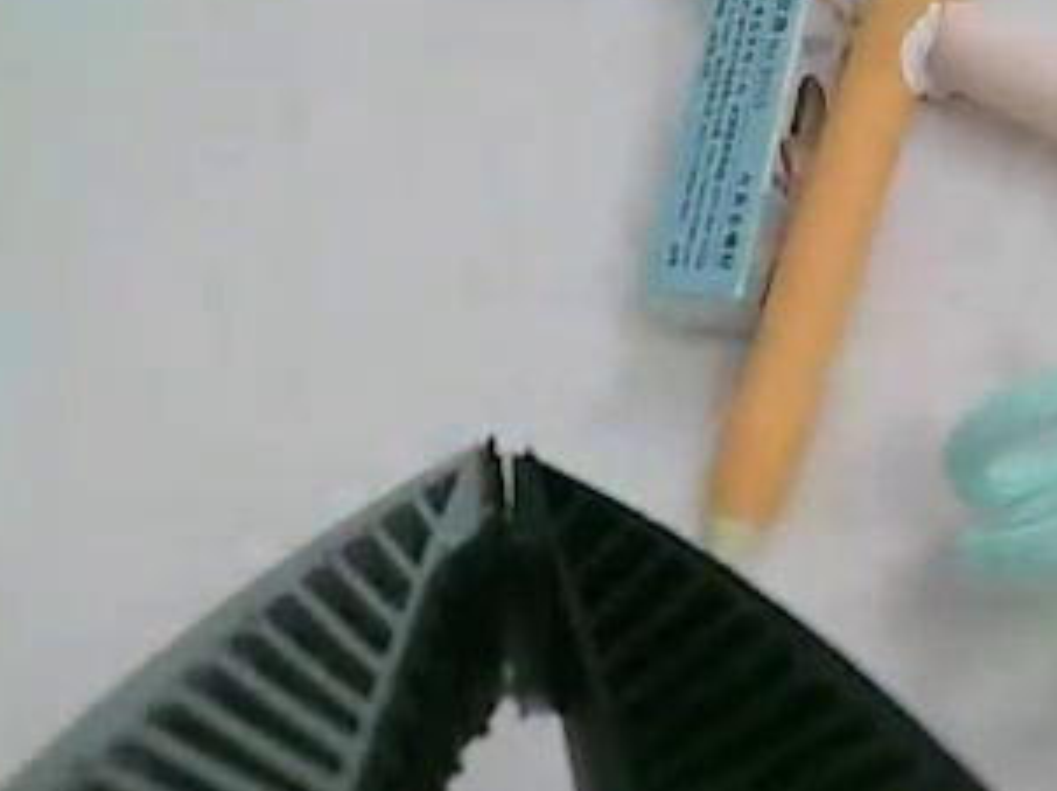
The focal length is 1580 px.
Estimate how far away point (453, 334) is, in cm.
22.6
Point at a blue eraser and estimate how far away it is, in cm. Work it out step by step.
Pixel: (757, 96)
Endpoints: (686, 103), (816, 132)
Size in pixels = sqrt((816 - 686)^2 + (132 - 103)^2) = 133 px
Physical size: about 1.8 cm
Distance = focal length * physical size / size in pixels = 1580 * 1.8 / 133 = 21.4 cm
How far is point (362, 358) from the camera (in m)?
0.230
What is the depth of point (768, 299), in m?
0.193
